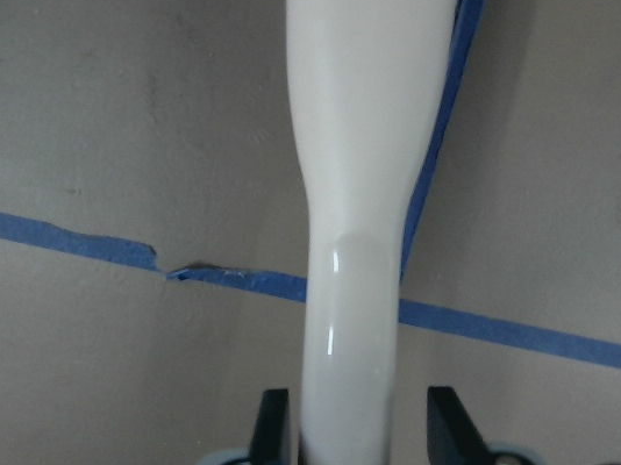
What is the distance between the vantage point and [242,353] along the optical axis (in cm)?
20.8

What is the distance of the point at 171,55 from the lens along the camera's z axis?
172mm

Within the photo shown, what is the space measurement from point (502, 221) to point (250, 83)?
9.8 centimetres

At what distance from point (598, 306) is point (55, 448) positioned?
22.2cm

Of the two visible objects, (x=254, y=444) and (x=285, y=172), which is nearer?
(x=254, y=444)

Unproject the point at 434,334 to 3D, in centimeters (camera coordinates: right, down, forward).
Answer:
(4.6, 3.8, 20.2)

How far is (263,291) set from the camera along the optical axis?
0.20 m

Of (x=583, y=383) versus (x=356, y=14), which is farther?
(x=583, y=383)

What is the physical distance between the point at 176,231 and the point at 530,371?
143 mm

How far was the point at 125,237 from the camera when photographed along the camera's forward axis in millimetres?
193

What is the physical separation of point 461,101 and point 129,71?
10.7 cm

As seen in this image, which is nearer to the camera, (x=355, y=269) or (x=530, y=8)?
(x=355, y=269)

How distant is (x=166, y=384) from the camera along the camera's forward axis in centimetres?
21.3

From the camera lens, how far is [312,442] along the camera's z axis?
0.445 ft

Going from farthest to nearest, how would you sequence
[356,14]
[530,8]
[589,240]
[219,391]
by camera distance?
1. [219,391]
2. [589,240]
3. [530,8]
4. [356,14]

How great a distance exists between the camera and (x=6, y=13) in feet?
0.56

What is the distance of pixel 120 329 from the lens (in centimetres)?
20.6

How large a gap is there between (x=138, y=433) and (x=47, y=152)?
0.12 meters

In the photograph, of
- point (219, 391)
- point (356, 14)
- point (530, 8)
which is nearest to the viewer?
point (356, 14)

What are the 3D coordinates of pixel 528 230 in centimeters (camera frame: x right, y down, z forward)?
(7.6, -0.1, 18.7)

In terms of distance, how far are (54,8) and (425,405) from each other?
19.2 centimetres

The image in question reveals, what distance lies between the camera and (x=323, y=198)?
0.12 meters

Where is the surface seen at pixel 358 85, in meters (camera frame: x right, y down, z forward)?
(0.011, -0.033, 0.120)
